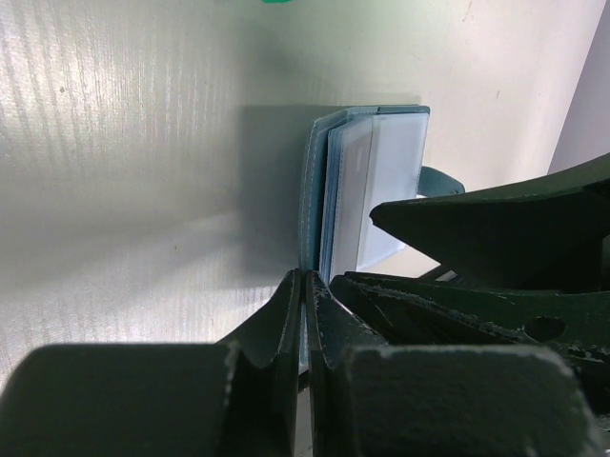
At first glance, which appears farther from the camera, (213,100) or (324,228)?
(324,228)

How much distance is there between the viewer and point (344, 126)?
0.526 ft

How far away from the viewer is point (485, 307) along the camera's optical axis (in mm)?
114

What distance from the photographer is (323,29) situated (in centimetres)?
16.0

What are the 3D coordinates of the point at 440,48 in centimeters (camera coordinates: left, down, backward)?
(-8.5, -12.0, -23.9)

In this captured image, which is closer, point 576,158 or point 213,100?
point 213,100

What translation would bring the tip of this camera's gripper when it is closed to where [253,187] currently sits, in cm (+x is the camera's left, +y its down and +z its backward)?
(2.2, -3.7, -1.1)

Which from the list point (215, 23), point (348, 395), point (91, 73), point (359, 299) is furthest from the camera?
point (359, 299)

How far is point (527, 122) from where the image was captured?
0.445 meters

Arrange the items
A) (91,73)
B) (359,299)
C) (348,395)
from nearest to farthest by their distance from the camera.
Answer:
1. (348,395)
2. (91,73)
3. (359,299)

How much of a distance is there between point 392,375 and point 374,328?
0.124 m

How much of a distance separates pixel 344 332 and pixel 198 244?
3.32 inches

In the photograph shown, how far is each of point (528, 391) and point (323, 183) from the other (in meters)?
0.127

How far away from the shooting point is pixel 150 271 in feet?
0.448

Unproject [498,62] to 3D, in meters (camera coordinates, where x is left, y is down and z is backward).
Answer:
(-0.162, -0.147, -0.316)

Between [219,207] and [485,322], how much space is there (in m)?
0.104

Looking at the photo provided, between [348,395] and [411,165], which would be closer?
[348,395]

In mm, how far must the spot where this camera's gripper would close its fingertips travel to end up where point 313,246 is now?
13

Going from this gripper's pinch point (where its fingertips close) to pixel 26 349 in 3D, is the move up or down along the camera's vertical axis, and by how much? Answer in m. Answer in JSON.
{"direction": "down", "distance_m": 0.018}

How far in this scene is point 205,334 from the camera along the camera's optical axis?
6.60 inches

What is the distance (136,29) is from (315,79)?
0.079 metres

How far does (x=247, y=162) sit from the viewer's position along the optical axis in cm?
15.3

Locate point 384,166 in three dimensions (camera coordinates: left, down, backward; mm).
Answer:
(-43, -39, -212)

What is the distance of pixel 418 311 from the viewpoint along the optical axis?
129 mm

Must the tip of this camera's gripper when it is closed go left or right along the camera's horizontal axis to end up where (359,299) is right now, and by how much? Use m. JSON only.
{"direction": "right", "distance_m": 0.022}

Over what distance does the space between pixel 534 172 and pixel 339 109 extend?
502 millimetres

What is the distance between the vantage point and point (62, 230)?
11.0 cm
